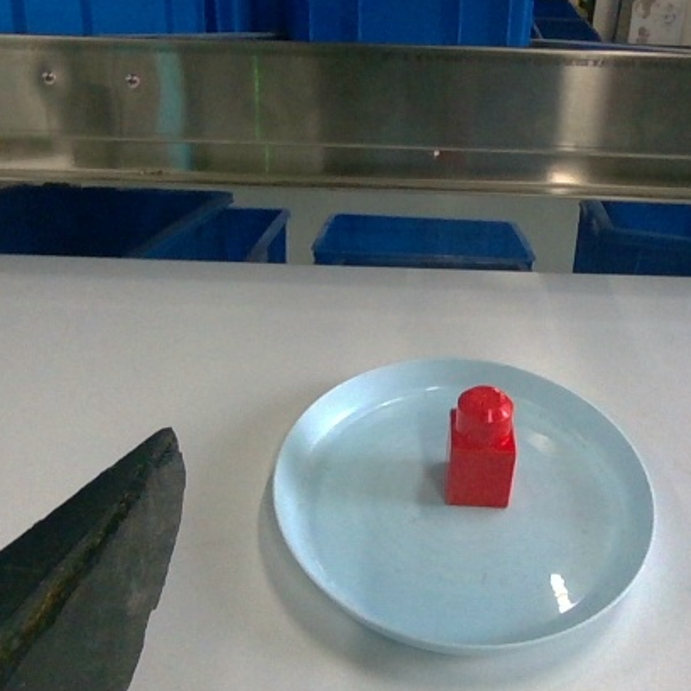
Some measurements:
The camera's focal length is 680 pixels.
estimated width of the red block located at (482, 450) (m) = 0.032
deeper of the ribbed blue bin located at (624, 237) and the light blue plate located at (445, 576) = ribbed blue bin
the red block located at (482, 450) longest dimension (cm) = 5.9
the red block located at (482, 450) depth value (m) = 0.318
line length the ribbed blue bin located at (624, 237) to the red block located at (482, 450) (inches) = 20.2
